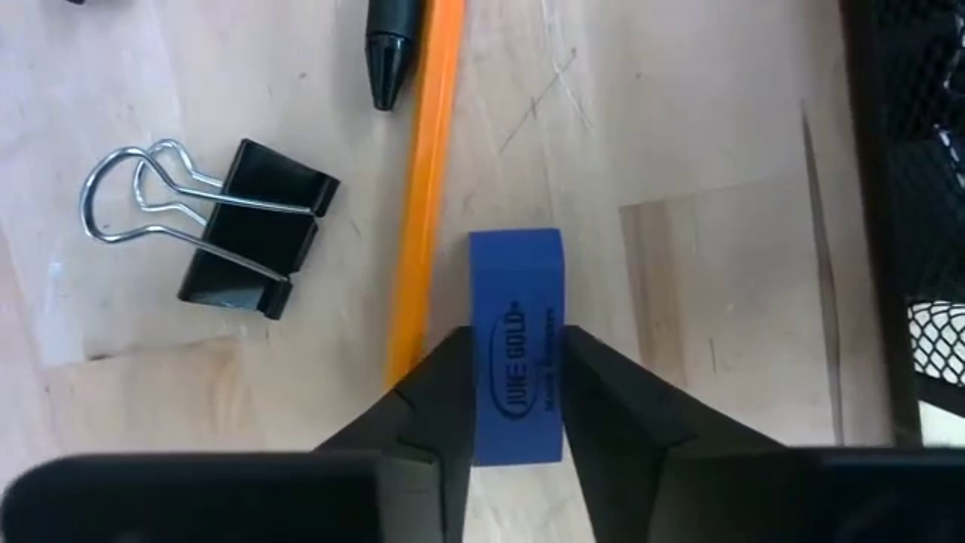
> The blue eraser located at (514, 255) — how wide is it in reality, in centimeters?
1.6 centimeters
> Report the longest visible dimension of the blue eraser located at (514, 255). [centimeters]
4.5 centimeters
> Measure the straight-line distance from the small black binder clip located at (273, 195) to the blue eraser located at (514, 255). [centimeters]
4.7 centimeters
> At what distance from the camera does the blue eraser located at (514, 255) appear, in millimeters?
91 millimeters
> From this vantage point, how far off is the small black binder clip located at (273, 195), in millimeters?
93 millimeters
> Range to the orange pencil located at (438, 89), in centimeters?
9.3 centimeters
